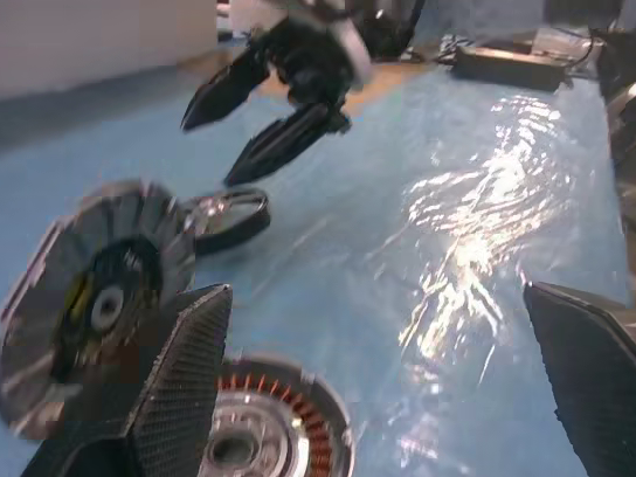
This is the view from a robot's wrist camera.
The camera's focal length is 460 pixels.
Q1. Which one is farther, camera-wise: the spot at pixel column 371, row 157 or the spot at pixel column 327, row 437? Answer in JSON.
A1. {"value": "spot at pixel column 371, row 157"}

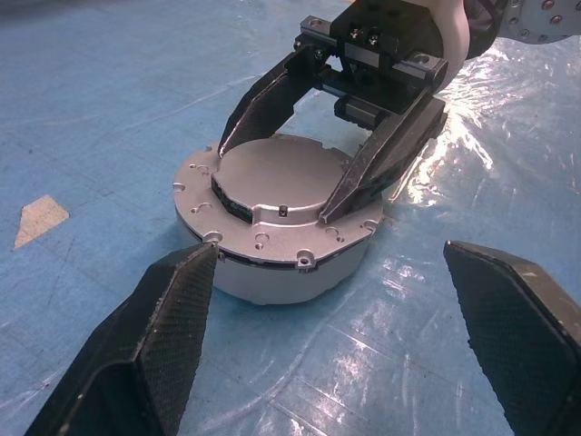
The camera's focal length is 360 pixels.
Q2. Which one is farther, camera-wise: the spot at pixel column 510, row 109 or the spot at pixel column 54, row 161? Answer in JSON.
A2. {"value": "spot at pixel column 510, row 109"}

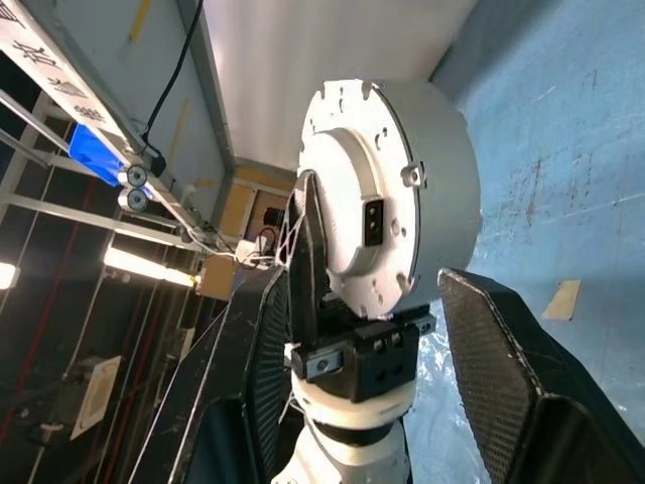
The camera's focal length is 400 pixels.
Q3. Which one is farther, camera-wise: the spot at pixel column 318, row 194 or the spot at pixel column 573, row 83? Answer in JSON.
A3. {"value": "spot at pixel column 573, row 83"}

